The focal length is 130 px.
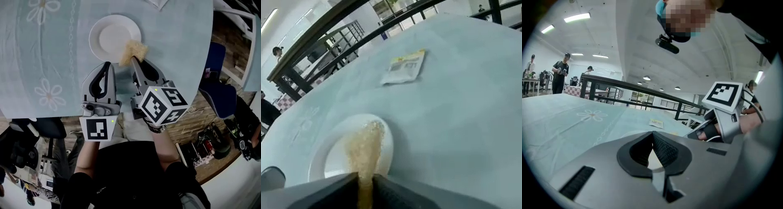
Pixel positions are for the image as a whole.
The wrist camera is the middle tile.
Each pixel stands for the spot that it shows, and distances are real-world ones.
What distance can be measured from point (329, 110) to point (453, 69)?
0.302m

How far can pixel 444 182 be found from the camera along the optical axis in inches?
4.02

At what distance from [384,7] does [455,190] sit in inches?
278.56

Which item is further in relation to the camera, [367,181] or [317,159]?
[317,159]

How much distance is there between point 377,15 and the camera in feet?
18.016

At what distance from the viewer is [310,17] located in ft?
11.652

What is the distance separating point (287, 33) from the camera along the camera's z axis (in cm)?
353.4

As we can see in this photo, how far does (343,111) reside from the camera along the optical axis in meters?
0.276

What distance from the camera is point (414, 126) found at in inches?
6.42

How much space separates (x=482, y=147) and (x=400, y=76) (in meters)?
0.185

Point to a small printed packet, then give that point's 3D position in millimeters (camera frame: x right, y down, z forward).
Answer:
[404, 66], at (28, -84, 275)

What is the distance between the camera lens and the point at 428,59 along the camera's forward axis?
0.846ft

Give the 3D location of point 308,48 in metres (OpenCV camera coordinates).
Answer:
(-0.477, -0.345, 0.615)

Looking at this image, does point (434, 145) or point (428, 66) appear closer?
point (434, 145)

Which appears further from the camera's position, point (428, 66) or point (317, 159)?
point (428, 66)

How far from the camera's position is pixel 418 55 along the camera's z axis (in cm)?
28.2

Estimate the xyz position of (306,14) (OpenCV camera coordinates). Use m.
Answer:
(-2.893, -3.386, 3.416)

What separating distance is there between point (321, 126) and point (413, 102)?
0.229 m
